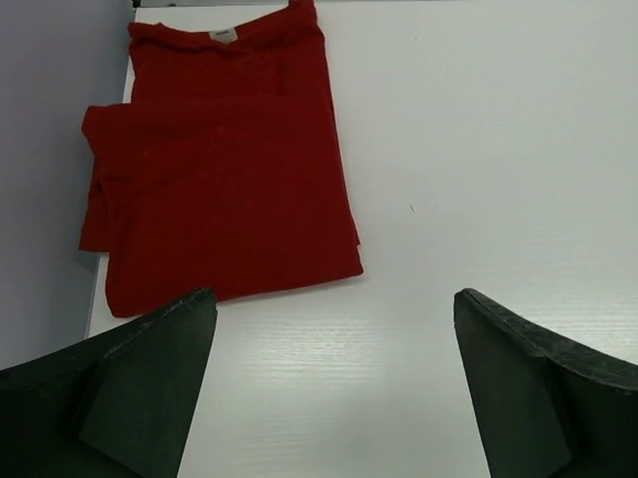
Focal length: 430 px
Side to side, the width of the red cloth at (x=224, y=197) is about 20.7 centimetres.
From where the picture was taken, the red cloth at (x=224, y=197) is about 38.0 centimetres away.
